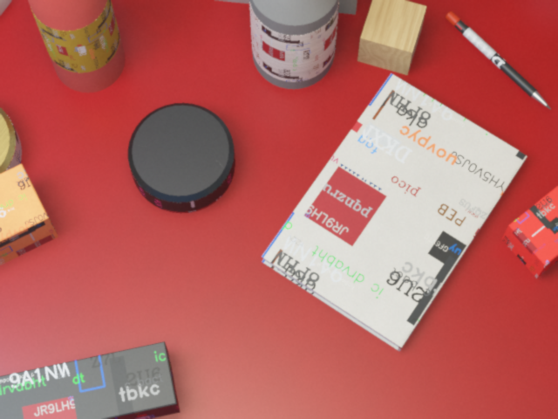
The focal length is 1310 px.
- camera range to the can at [181, 157]: 104.0 centimetres
- camera range to the cube at [391, 34]: 106.5 centimetres
- camera range to the pen at [495, 58]: 109.7 centimetres
- camera range to the book at [394, 211]: 104.7 centimetres
- camera range to the spot at [463, 216]: 104.5 centimetres
- camera range to the spot at [503, 205]: 106.4 centimetres
- camera depth of the spot at [162, 132]: 104.7 centimetres
